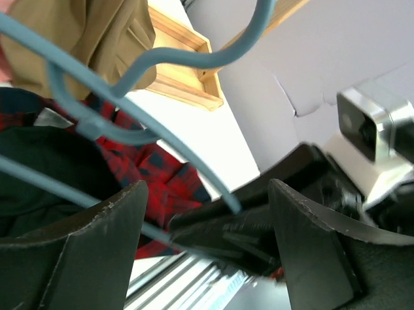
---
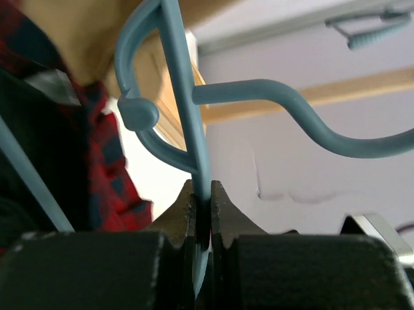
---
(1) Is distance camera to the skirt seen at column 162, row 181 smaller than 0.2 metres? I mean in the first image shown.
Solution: no
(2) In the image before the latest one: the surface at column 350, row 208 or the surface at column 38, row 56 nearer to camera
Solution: surface at column 350, row 208
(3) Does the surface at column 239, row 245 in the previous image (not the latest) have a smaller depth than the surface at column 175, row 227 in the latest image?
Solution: no
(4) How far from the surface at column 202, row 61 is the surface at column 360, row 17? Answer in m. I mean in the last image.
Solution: 0.522
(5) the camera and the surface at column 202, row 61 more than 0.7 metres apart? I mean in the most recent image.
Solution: yes
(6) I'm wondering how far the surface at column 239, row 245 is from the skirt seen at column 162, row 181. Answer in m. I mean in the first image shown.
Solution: 0.344
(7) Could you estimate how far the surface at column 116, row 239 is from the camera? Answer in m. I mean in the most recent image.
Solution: 0.035
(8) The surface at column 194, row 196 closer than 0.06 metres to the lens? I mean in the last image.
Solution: no
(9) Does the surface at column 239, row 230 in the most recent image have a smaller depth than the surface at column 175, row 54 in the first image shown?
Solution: yes
